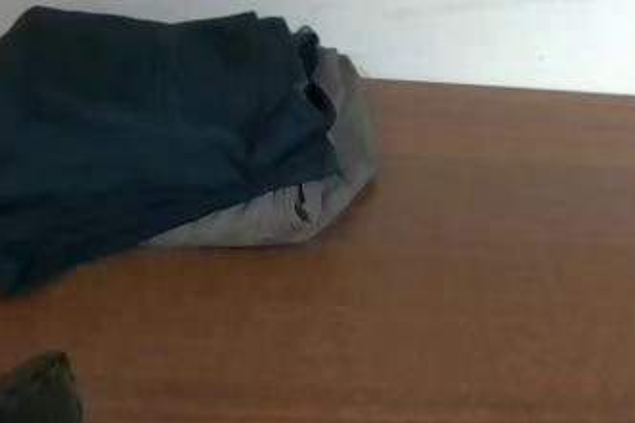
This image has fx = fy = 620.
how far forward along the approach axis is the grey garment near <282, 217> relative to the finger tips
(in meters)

The grey garment near <282, 217> is 0.246 m ahead.

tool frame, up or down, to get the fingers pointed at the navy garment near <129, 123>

It's down in the gripper's frame.

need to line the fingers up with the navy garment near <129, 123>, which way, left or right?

Left, that's it.

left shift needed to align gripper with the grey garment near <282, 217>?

yes

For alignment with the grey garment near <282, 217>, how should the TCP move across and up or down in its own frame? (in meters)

Go 0.060 m left and 0.119 m down.

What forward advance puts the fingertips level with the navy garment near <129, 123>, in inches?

Roughly 11.7 in.

